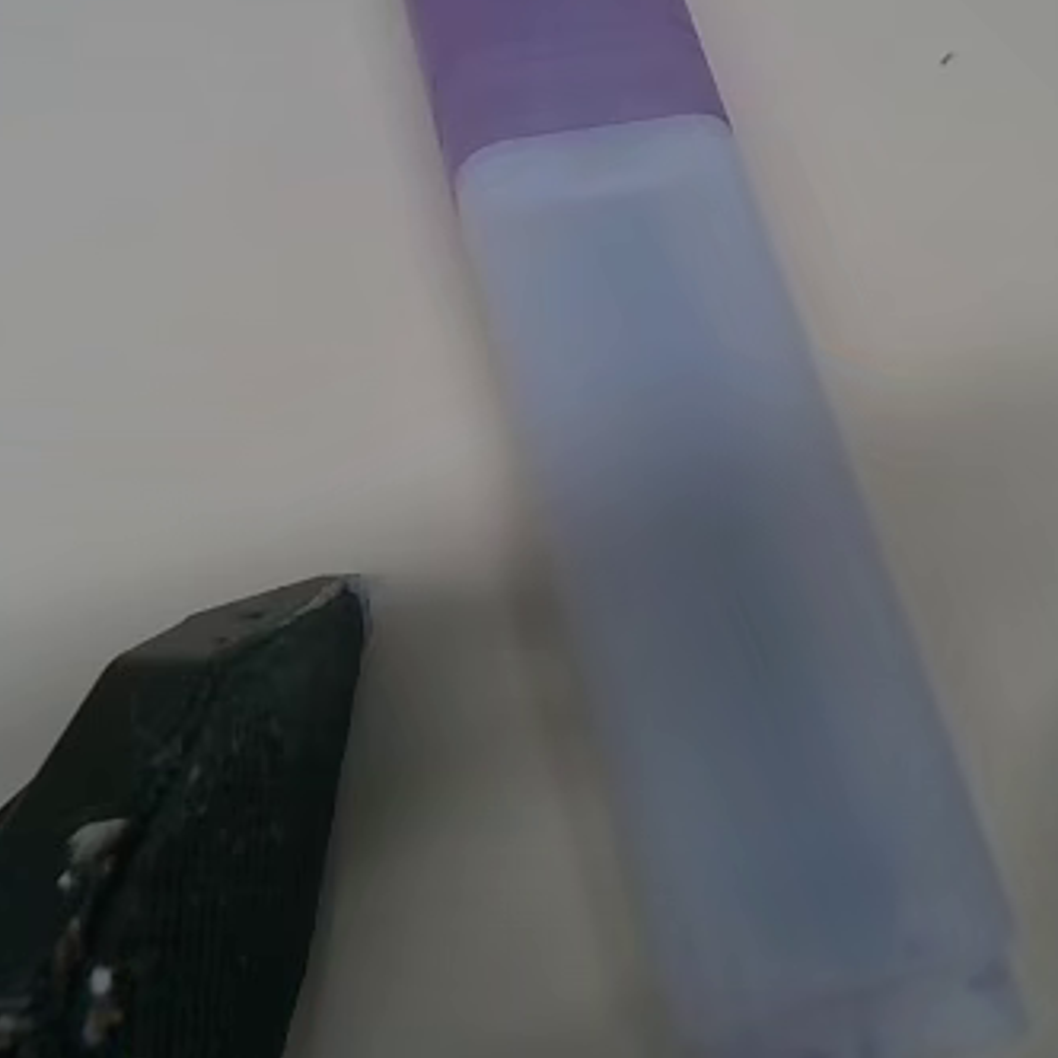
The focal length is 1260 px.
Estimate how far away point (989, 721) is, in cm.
10.9
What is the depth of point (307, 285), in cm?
12.8
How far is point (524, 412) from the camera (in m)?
0.107
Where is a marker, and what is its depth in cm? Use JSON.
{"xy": [693, 591], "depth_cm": 9.7}
